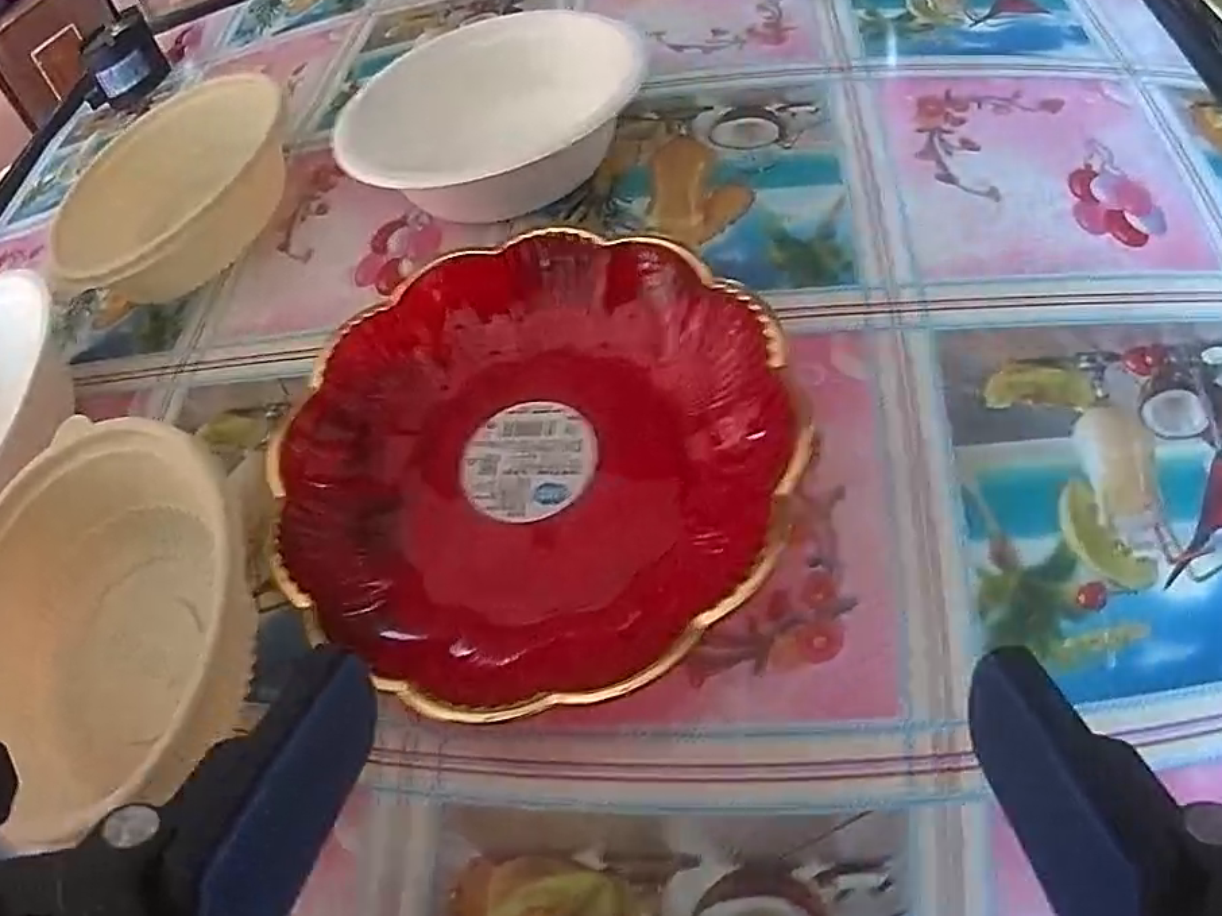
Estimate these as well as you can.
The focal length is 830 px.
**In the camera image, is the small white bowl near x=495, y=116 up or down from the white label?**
up

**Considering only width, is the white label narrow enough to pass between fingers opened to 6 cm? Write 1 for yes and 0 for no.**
1

